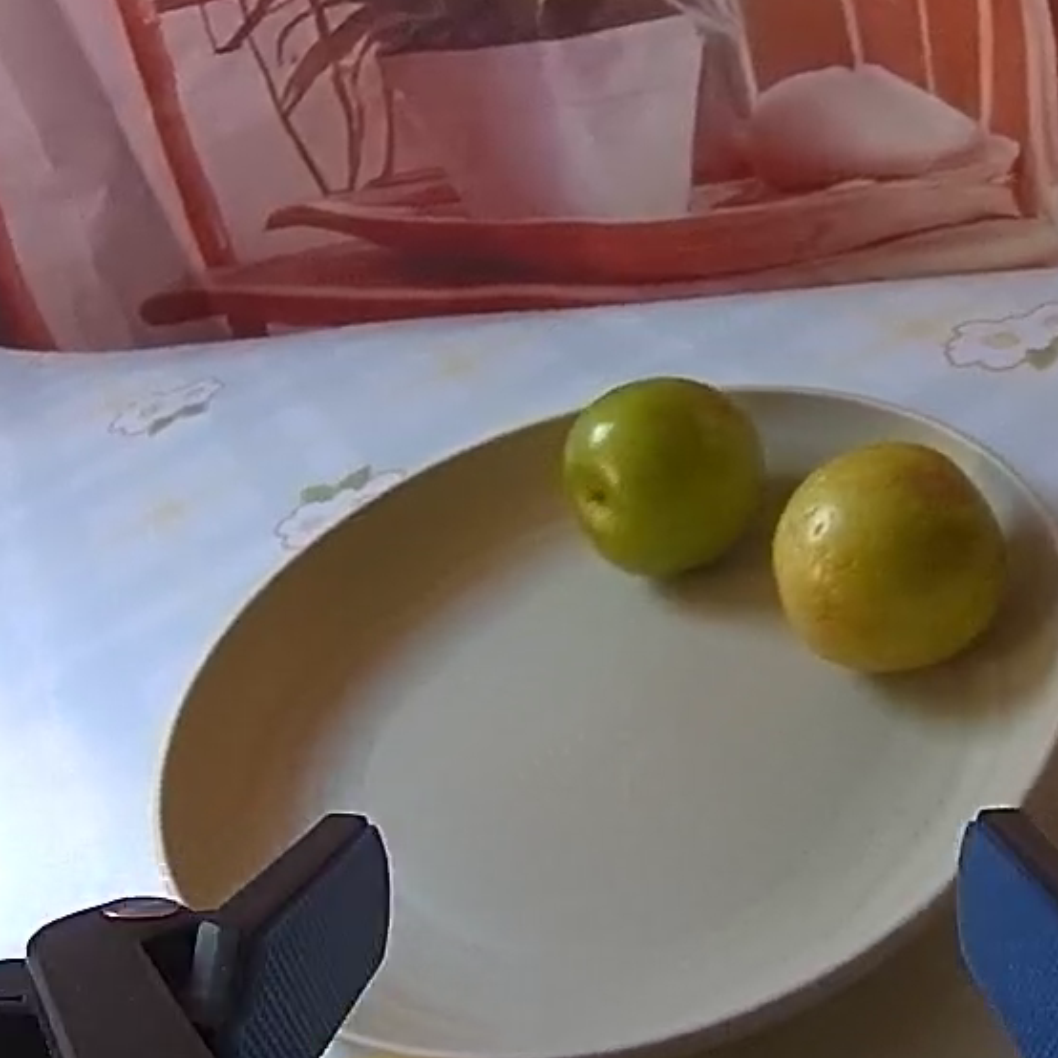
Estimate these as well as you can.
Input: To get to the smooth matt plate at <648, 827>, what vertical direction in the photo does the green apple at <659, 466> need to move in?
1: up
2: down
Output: 2
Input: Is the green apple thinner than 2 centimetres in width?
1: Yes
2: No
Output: 2
